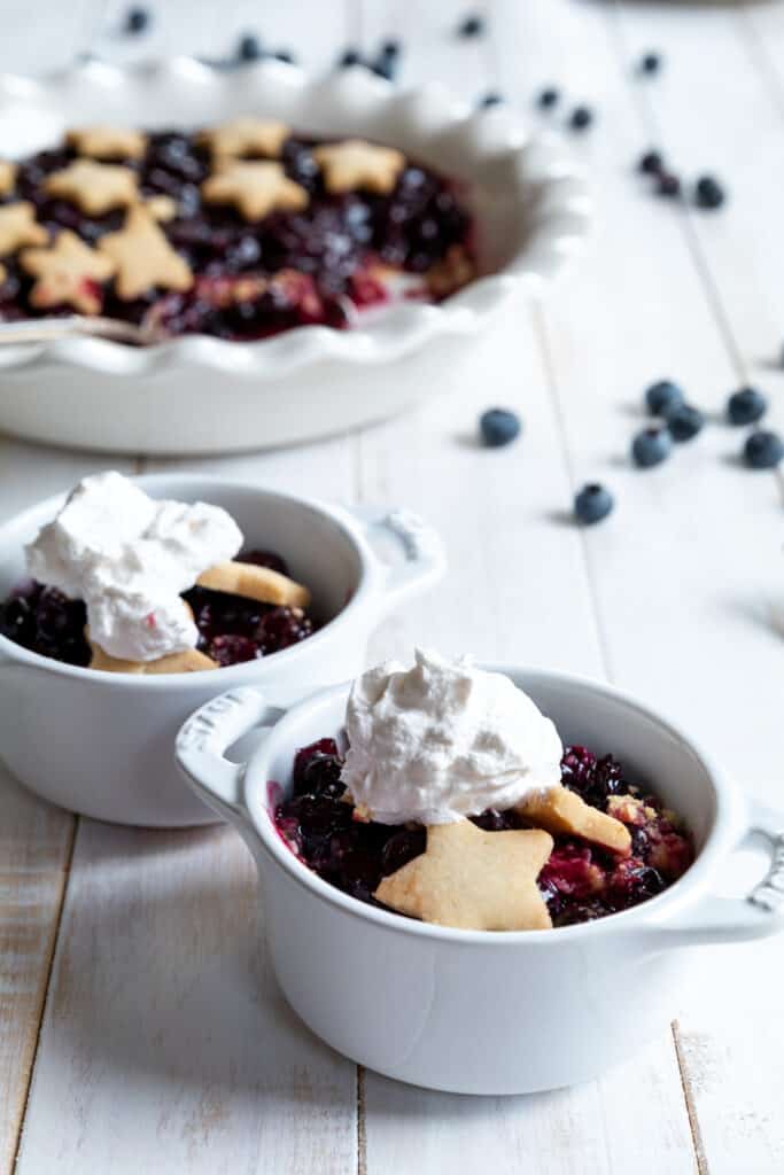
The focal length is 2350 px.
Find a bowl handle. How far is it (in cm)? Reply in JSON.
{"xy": [215, 744], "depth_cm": 54.1}
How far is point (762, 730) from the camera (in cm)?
65.7
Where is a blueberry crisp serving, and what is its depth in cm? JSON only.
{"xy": [473, 806], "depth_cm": 51.9}
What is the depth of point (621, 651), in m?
0.693
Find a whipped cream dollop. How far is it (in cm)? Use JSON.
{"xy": [444, 742], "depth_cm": 51.6}
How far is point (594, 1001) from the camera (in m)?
0.497
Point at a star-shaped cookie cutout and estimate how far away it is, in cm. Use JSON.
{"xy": [473, 879], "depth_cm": 50.3}
